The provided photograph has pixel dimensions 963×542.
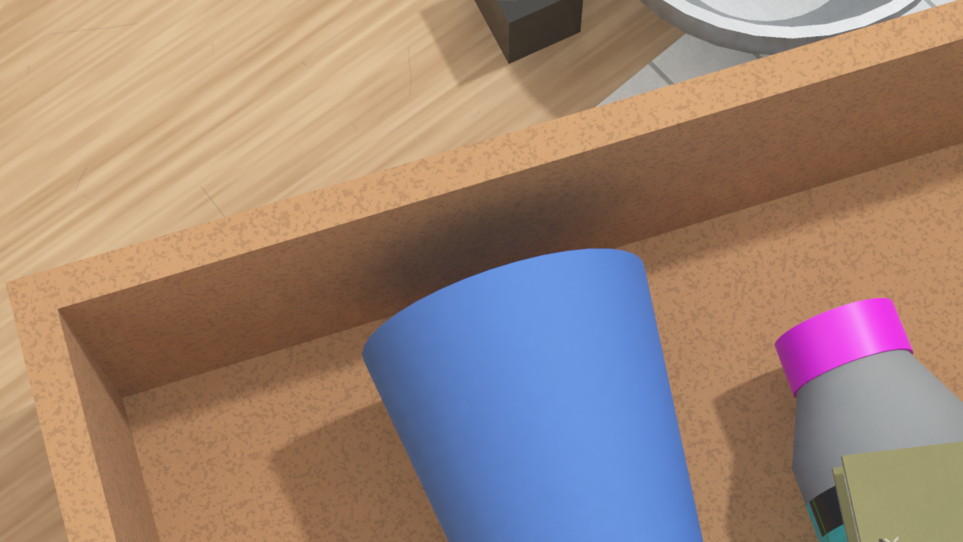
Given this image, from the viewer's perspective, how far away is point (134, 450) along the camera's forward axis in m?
0.461

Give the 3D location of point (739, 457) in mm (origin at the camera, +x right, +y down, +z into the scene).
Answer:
(64, 46, 463)

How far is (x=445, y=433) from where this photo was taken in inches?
16.09

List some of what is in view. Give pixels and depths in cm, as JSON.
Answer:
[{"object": "bottle", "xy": [858, 399], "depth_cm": 42.7}]

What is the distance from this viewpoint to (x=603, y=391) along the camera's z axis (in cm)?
40.4

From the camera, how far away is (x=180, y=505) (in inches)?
18.13

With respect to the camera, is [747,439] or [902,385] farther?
[747,439]

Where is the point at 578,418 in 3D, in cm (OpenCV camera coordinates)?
(2.1, 3.1, 40.1)

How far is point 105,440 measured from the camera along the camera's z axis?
1.362 ft

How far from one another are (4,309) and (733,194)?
0.618 feet

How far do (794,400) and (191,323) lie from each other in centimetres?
15.0

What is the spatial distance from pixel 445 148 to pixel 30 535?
145 mm

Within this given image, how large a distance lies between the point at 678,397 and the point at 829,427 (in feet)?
0.165

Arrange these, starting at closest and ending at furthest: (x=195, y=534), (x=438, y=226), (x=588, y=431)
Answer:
(x=588, y=431), (x=438, y=226), (x=195, y=534)

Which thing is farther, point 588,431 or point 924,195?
point 924,195

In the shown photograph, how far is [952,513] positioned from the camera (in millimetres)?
389

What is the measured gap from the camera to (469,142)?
0.496 metres

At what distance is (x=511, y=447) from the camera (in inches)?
15.77
